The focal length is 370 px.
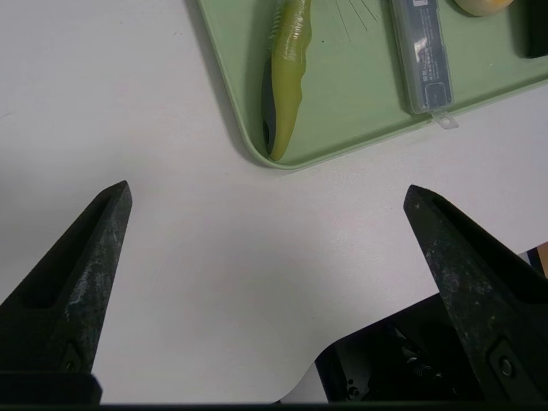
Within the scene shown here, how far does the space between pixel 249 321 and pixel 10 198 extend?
18.8 cm

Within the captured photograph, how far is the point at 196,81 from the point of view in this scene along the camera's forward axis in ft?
0.862

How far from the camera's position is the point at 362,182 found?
12.08 inches

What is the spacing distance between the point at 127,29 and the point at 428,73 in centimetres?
23.2

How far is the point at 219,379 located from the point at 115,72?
0.771 feet

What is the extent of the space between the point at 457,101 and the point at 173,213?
258 mm

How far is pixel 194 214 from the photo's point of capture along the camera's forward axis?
0.264m

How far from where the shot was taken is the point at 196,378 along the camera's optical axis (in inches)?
10.50

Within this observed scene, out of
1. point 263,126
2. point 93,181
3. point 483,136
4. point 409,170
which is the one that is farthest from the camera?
point 483,136

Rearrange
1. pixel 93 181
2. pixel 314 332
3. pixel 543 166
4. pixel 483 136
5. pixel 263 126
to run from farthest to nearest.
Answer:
pixel 543 166 → pixel 483 136 → pixel 314 332 → pixel 263 126 → pixel 93 181

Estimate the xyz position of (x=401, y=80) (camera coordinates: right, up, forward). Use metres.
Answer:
(0.103, 0.102, 0.312)

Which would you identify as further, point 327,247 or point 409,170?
point 409,170

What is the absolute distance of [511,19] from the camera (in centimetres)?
34.8

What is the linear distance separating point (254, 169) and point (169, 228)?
0.253 feet

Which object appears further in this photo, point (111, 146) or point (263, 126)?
point (263, 126)

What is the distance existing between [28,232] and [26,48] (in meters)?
0.122

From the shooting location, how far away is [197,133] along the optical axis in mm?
264

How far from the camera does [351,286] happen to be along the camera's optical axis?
0.305 m

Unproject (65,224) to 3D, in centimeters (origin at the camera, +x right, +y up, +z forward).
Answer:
(-14.1, -1.3, 23.7)

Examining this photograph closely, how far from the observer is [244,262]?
0.277 m

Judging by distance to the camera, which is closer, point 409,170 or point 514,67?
point 409,170

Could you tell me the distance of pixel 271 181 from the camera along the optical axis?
28.2 centimetres

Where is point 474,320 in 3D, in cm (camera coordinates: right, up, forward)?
(4.9, -2.8, 9.5)
